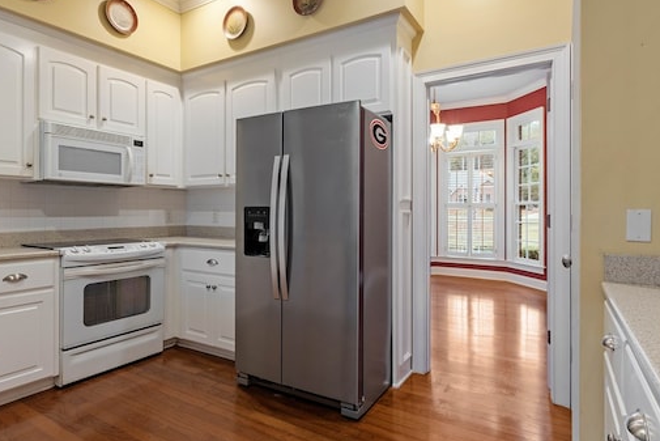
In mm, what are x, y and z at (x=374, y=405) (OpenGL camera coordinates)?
(267, -1116, -2536)

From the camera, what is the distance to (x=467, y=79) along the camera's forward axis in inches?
115

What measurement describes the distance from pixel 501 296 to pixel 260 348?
4058 millimetres

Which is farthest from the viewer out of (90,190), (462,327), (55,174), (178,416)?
(462,327)

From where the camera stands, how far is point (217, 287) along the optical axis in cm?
326

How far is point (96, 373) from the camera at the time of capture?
9.42 ft

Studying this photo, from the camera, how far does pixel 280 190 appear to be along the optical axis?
253 centimetres

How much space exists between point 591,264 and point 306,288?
56.9 inches

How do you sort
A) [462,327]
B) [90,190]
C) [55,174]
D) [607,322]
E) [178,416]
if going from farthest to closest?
[462,327], [90,190], [55,174], [178,416], [607,322]

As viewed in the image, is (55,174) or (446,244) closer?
(55,174)

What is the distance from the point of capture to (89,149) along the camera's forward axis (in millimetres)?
3041

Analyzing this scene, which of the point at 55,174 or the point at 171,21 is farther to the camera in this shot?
the point at 171,21

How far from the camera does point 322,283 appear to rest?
2448mm

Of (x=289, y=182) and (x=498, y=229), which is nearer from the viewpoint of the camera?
(x=289, y=182)

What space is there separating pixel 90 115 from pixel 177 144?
0.81 meters

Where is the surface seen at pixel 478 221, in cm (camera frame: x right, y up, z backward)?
(251, -2, -715)

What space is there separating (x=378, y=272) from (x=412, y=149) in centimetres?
98

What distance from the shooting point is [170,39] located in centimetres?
376

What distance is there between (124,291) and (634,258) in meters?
3.07

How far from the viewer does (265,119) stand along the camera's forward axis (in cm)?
265

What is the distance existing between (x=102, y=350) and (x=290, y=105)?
226 cm

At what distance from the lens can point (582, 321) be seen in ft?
5.49

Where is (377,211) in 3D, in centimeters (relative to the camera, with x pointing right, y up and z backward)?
(29, 6, -260)
